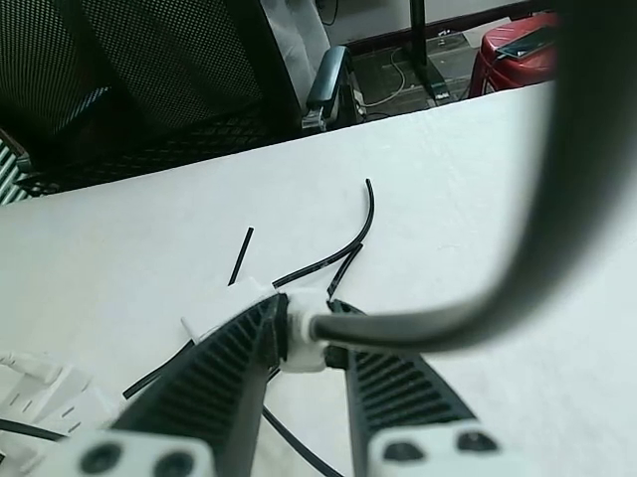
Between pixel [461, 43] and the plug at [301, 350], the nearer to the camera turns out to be the plug at [301, 350].
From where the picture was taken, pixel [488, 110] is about 15in away.
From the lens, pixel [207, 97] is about 23in away.
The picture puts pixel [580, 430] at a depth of 8in.
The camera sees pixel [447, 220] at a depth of 12in.
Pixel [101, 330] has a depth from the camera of 11in.
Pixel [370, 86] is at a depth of 60in.
